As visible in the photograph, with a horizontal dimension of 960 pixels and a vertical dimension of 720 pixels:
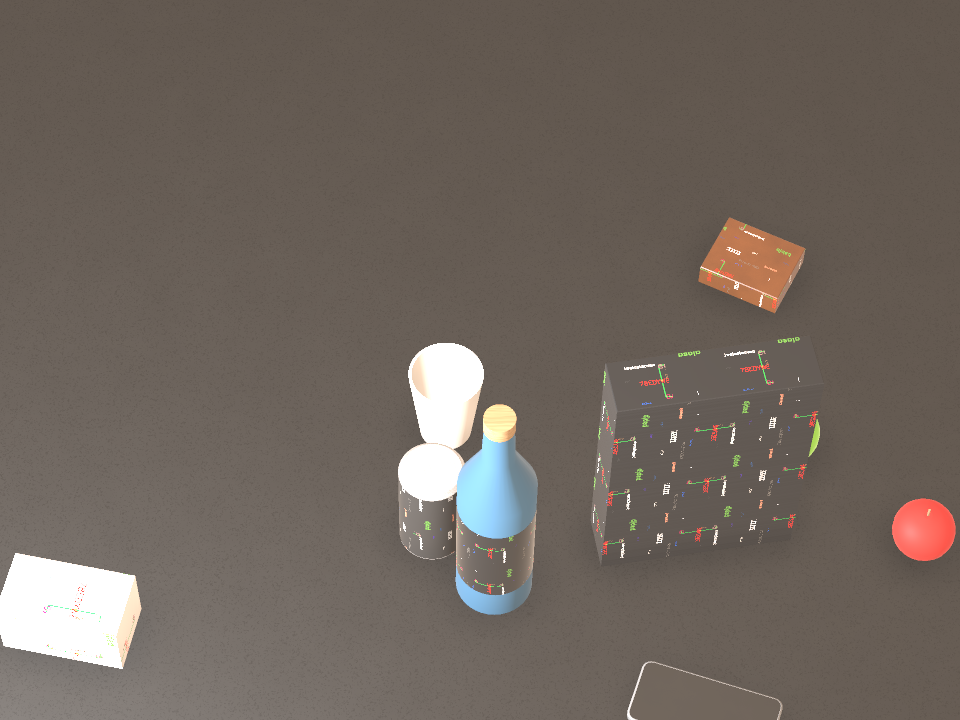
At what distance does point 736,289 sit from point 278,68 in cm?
58.9

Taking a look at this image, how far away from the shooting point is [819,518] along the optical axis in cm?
273.7

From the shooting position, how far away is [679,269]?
2907 mm

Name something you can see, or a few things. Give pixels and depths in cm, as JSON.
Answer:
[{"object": "box", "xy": [69, 610], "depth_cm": 259.0}, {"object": "cup", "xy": [446, 392], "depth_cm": 278.3}]

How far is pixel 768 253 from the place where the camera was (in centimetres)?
288.6

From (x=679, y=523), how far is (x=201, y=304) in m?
0.580

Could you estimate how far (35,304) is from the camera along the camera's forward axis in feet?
9.417

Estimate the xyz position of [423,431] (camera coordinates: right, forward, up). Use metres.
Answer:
(-0.058, 2.764, -0.073)

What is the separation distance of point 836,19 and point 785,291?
398 millimetres

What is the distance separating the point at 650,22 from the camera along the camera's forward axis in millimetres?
3100

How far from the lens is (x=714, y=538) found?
269.3 cm

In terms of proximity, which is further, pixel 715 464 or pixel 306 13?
pixel 306 13

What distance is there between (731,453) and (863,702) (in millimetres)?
285

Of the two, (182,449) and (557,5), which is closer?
(182,449)

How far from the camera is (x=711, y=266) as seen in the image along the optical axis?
287.6 centimetres

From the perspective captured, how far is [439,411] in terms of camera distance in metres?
2.699

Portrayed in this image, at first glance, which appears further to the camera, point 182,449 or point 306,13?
point 306,13

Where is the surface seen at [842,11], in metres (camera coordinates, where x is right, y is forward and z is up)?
(0.417, 3.114, 0.401)
